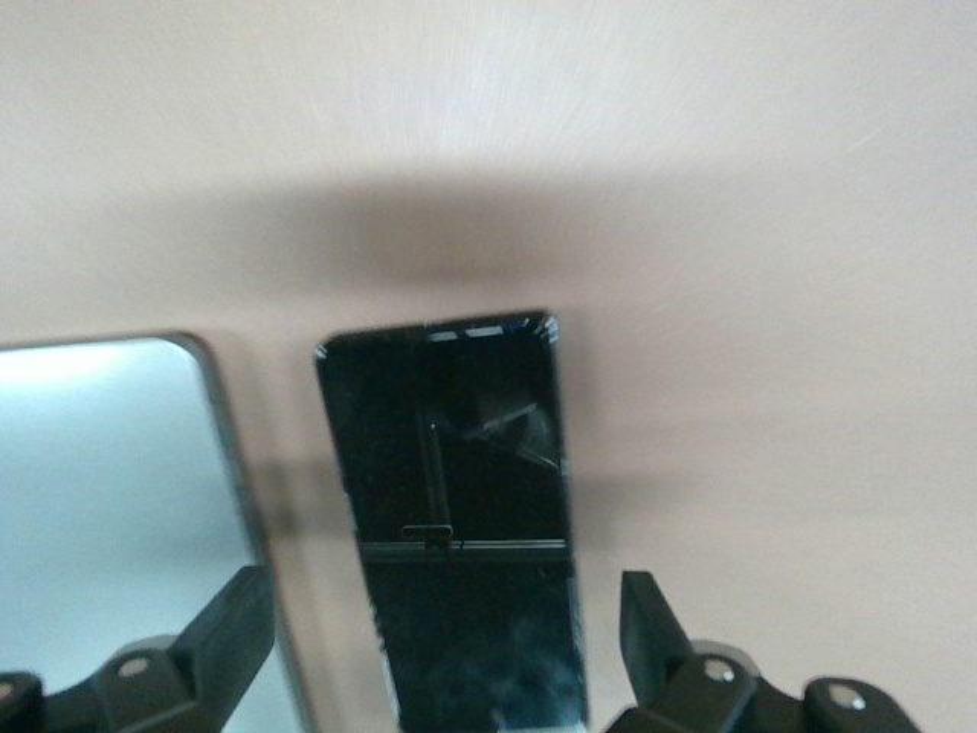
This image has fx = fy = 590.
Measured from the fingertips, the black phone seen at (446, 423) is four centimetres away.
